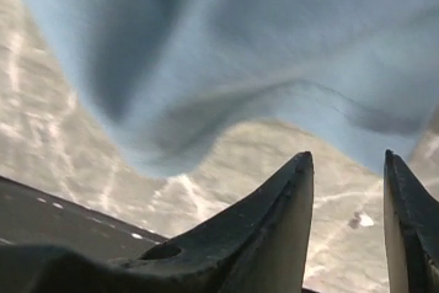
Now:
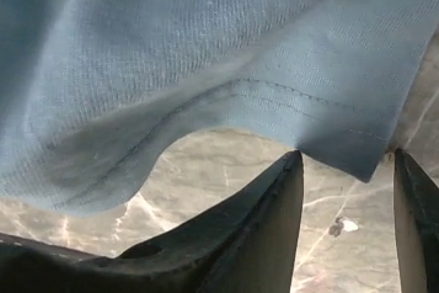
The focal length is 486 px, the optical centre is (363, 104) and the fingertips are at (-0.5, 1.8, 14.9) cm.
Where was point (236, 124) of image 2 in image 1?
[285, 119]
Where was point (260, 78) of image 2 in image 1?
[313, 81]
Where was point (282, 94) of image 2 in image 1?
[329, 96]
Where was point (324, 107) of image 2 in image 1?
[362, 112]
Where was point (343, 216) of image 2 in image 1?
[362, 211]
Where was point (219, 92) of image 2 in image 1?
[280, 89]
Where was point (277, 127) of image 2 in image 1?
[319, 125]
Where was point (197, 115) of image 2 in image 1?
[257, 106]
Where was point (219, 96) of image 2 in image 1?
[279, 92]
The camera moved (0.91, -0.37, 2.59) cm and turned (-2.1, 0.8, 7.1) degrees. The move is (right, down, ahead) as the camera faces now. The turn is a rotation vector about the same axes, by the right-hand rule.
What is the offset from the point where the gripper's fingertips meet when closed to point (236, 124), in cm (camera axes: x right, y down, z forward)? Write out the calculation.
In image 1: (285, 119)
Lens distortion: small
With the camera's turn undone = (285, 119) rotated by (2.1, -0.8, -7.1) degrees = (279, 111)
Parallax in x = 279 − 236 = 43 px
Pixels from centre = 279 − 363 = -84 px
Depth = (focal length × move right − pixels from centre × move ahead) ÷ parallax = (486 × 0.91 − (-84) × 2.59) ÷ 43 = (442.26 − (-217.56)) ÷ 43 = 659.82 ÷ 43 = 15.3 cm
Right of the camera = (x − centre x) × depth ÷ focal length = (236 − 363) × 15.3 ÷ 486 = -4.0 cm
Down from the camera = (y − centre y) × depth ÷ focal length = (124 − 104) × 15.3 ÷ 486 = 0.6 cm
From the fingertips = (right, down, depth) − fingertips = (-4.0, 0.6, 15.3) − (-0.5, 1.8, 14.9) = (-3.5, -1.2, 0.4) cm
Between the fingers? maybe
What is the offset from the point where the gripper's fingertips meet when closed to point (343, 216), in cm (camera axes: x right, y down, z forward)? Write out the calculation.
In image 1: (362, 211)
Lens distortion: small
With the camera's turn undone = (362, 211) rotated by (2.1, -0.8, -7.1) degrees = (367, 192)
Parallax in x = 367 − 343 = 24 px
Pixels from centre = 367 − 363 = 4 px
Depth = (focal length × move right − pixels from centre × move ahead) ÷ parallax = (486 × 0.91 − 4 × 2.59) ÷ 24 = (442.26 − 10.36) ÷ 24 = 431.9 ÷ 24 = 18.0 cm
Right of the camera = (x − centre x) × depth ÷ focal length = (343 − 363) × 18.0 ÷ 486 = -0.7 cm
Down from the camera = (y − centre y) × depth ÷ focal length = (216 − 104) × 18.0 ÷ 486 = 4.1 cm
From the fingertips = (right, down, depth) − fingertips = (-0.7, 4.1, 18.0) − (-0.5, 1.8, 14.9) = (-0.2, 2.3, 3.1) cm
Between the fingers? no
